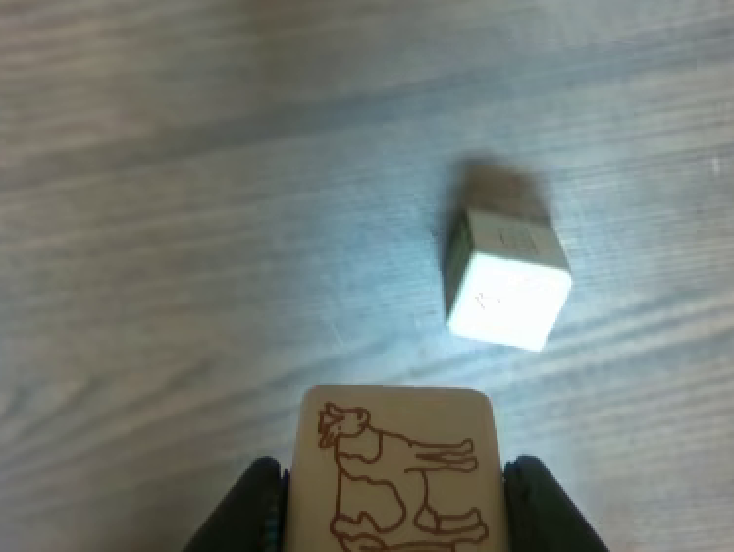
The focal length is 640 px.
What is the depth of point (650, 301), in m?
0.228
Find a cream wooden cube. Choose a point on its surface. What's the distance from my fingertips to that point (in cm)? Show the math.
Where the fingertips would meet: pixel (379, 494), depth ≈ 9.5 cm
Cream wooden cube: pixel (507, 274), depth ≈ 18.6 cm
Ahead = object depth - fingertip depth = 18.6 - 9.5 = 9.1 cm
Right of the fingertips ≈ 3.6 cm
Down from the fingertips ≈ -3.2 cm
Straight-line distance = sqrt(ahead^2 + right^2 + down^2) = sqrt(9.1^2 + 3.6^2 + (-3.2)^2) = 10.3 cm
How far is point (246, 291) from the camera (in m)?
0.229
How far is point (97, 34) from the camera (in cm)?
18.1
